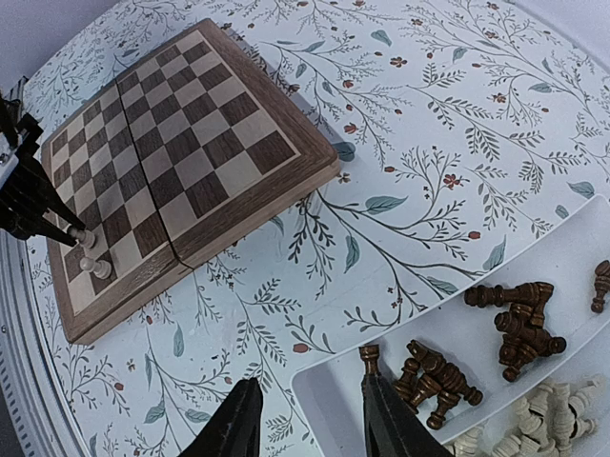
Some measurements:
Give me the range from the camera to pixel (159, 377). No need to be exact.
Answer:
The camera is 22 centimeters from pixel (159, 377).
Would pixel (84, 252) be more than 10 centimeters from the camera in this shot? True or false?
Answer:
True
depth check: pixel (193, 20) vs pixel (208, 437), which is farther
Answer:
Pixel (193, 20).
